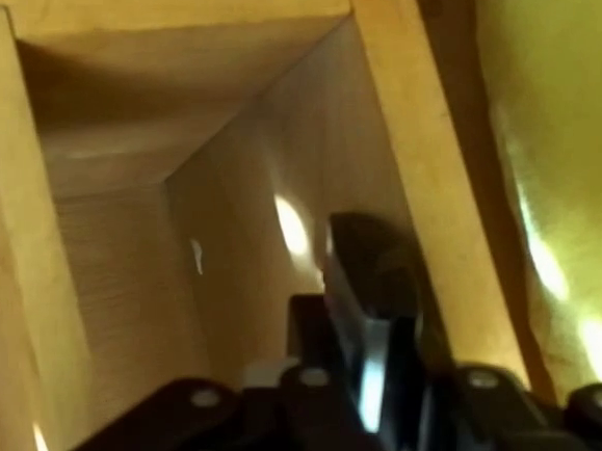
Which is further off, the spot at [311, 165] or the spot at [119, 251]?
the spot at [119, 251]

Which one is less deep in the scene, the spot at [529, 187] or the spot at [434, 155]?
the spot at [434, 155]

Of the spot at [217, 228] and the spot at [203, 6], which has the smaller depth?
the spot at [203, 6]

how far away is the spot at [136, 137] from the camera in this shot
0.222 m

